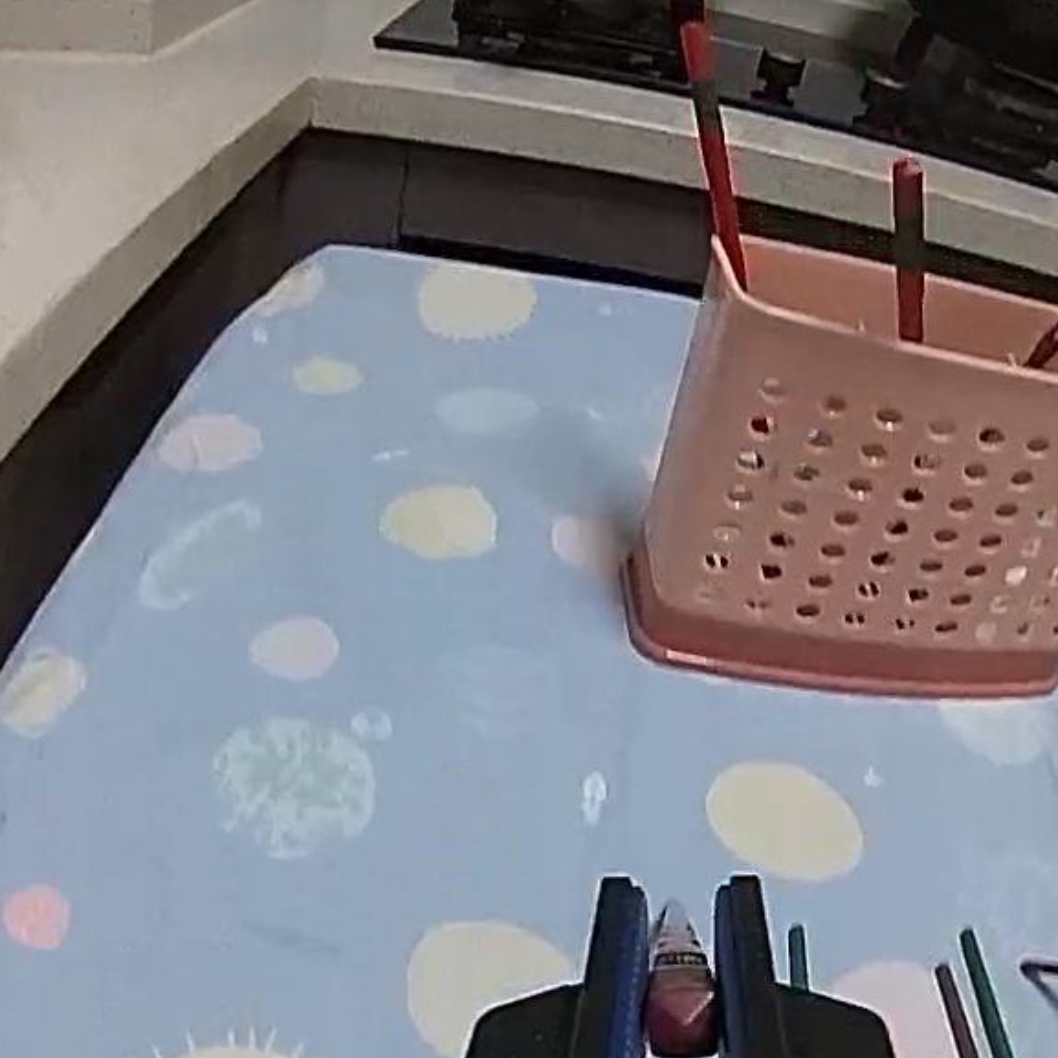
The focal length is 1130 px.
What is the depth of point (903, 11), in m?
1.21
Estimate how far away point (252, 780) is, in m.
0.33
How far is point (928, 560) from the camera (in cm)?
39.8
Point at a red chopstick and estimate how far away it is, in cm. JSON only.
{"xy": [723, 198], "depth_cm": 36.1}
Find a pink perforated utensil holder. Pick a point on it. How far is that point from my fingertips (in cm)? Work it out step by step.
Where the fingertips would meet: pixel (677, 907), depth ≈ 13.1 cm
Pink perforated utensil holder: pixel (864, 512), depth ≈ 38.0 cm
Forward = object depth - fingertip depth = 38.0 - 13.1 = 24.9 cm
Right of the fingertips ≈ 6.3 cm
Down from the fingertips ≈ -6.9 cm
Straight-line distance = sqrt(forward^2 + right^2 + down^2) = sqrt(24.9^2 + 6.3^2 + (-6.9)^2) = 26.6 cm
